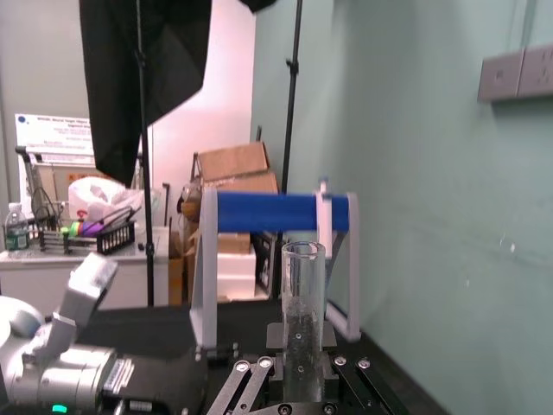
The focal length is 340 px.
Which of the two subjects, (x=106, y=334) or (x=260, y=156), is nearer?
(x=106, y=334)

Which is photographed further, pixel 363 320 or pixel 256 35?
pixel 256 35

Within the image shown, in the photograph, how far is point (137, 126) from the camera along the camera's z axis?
1126 millimetres

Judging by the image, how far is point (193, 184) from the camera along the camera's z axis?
2014 mm

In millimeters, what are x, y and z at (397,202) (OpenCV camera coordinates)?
(352, -30, 1015)

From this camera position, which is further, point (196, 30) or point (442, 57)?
point (196, 30)

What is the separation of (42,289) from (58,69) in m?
1.935

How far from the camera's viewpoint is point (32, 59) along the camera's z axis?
2.304m

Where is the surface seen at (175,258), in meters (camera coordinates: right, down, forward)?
(-0.681, 0.301, 2.224)

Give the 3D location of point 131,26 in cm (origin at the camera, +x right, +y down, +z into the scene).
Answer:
(-45.2, -57.0, 102.9)

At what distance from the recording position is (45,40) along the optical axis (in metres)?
2.308

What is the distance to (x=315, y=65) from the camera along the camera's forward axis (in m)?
1.544

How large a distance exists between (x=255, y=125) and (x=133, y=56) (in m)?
1.552

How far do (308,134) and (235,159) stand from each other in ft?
1.374

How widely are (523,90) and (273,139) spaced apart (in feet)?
5.347

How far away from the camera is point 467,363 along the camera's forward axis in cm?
78.6

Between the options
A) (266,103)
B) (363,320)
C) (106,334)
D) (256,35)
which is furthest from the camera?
(256,35)

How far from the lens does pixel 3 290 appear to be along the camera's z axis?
3.532ft

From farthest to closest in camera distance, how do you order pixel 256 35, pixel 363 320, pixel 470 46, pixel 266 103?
pixel 256 35 > pixel 266 103 > pixel 363 320 > pixel 470 46

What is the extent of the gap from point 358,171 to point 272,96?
118.5 centimetres

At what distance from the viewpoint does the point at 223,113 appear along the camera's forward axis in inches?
103.63

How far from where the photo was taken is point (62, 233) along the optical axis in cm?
114.9

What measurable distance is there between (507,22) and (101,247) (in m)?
1.274
